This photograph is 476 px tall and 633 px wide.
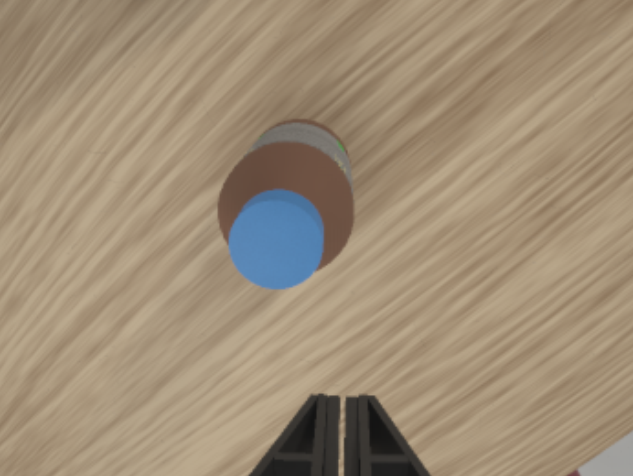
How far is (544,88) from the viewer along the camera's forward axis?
0.258 meters

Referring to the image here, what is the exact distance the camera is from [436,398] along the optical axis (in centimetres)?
32.2

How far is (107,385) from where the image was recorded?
329mm

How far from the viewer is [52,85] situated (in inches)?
10.50

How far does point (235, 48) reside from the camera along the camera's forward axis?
0.259 m

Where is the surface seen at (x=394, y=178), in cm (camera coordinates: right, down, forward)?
(3.9, -3.0, 27.8)

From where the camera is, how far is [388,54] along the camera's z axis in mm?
257

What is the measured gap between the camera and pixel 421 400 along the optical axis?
1.058 ft

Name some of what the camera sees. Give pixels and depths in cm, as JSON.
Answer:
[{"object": "bottle", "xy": [288, 204], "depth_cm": 17.1}]

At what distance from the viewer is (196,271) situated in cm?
30.0

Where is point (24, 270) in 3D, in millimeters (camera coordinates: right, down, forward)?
(-175, 17, 304)
